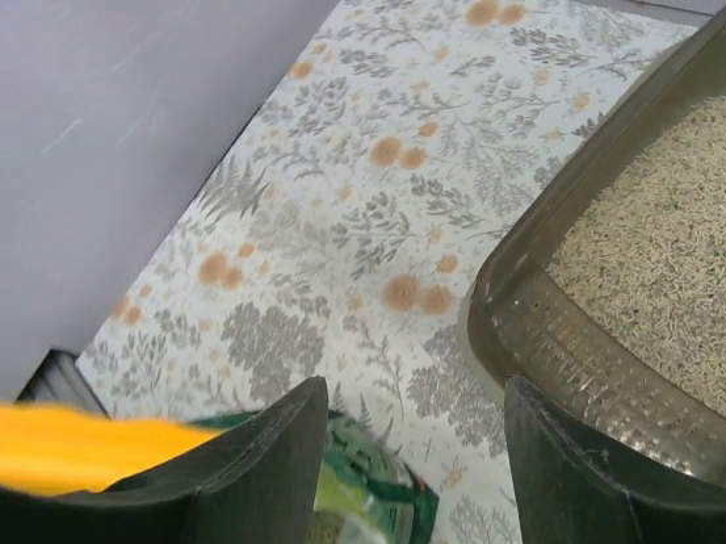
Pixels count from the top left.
Q: How far left/right must the TCP travel to sit in line with the yellow handle @ (57, 450)? Tell me briefly.
A: About 10.1 cm left.
